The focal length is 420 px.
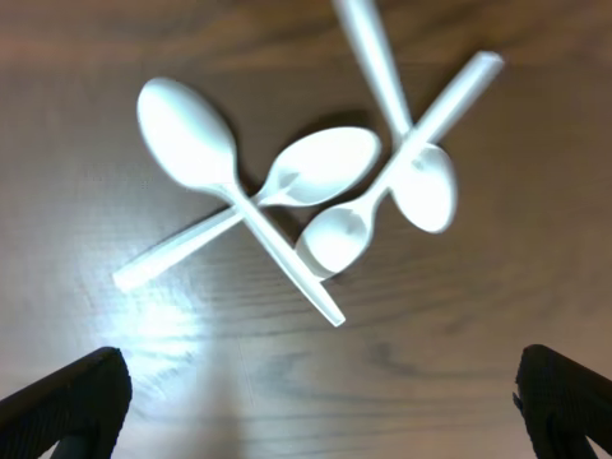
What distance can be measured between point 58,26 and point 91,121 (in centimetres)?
4.5

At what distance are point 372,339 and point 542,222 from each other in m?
0.14

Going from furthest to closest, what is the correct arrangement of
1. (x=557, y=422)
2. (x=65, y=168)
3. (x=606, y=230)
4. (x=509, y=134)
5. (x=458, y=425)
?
(x=458, y=425) > (x=606, y=230) > (x=509, y=134) > (x=65, y=168) > (x=557, y=422)

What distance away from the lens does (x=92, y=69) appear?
0.20m

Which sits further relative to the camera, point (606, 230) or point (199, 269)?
point (606, 230)

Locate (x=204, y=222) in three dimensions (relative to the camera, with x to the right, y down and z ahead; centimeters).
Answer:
(-5.8, -0.4, 23.9)

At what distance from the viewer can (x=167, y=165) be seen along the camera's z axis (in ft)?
0.71

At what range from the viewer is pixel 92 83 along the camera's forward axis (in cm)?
20.6

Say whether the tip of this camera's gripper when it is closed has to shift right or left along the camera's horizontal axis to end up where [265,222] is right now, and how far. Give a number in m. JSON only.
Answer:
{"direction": "left", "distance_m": 0.025}

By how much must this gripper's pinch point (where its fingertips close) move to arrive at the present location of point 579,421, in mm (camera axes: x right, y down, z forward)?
(48, 1, -21)

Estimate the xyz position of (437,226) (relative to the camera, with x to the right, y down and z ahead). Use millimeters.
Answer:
(83, -2, 257)

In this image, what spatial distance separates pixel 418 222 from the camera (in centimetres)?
25.4

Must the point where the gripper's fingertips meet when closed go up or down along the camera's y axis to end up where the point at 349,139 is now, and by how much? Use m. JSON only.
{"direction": "up", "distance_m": 0.082}

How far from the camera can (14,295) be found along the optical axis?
0.24m

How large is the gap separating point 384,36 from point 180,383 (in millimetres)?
245

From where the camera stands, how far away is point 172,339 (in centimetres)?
26.2

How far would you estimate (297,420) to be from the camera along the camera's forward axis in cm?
29.9

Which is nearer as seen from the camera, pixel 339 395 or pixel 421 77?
pixel 421 77

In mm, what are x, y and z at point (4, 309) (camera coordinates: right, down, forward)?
(-174, 46, 240)

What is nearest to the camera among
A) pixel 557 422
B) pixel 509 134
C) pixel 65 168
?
pixel 557 422

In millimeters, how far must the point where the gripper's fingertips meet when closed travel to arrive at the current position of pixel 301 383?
206

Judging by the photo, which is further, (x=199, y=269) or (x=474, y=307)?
(x=474, y=307)

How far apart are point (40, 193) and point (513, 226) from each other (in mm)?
282

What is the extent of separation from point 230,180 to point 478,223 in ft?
0.52

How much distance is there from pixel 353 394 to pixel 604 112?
0.25 metres

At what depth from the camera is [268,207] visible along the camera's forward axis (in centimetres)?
24.1

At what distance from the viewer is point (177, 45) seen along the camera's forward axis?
205 mm
